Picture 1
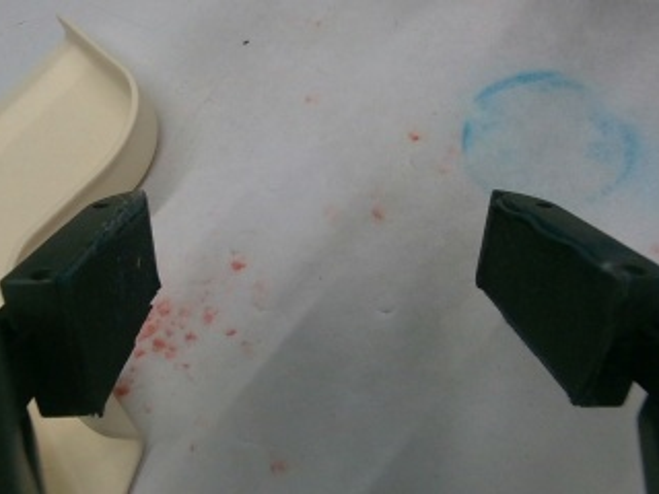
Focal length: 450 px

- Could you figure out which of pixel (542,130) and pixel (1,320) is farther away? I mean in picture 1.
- Pixel (542,130).
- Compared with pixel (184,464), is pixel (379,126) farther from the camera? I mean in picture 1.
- Yes.
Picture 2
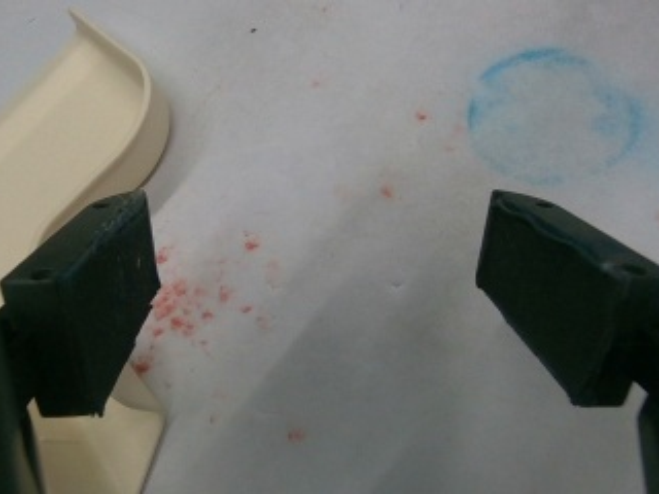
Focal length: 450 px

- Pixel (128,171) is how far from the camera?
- Roughly 15.2 cm.
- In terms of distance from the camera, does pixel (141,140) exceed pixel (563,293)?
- Yes.
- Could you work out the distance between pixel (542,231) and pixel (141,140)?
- Roughly 12.8 cm.
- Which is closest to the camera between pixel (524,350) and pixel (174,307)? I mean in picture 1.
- Pixel (524,350).
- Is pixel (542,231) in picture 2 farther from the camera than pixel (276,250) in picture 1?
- No.
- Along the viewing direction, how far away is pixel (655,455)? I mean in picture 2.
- Roughly 6.6 cm.
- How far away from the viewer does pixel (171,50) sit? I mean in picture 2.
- Roughly 18.9 cm.
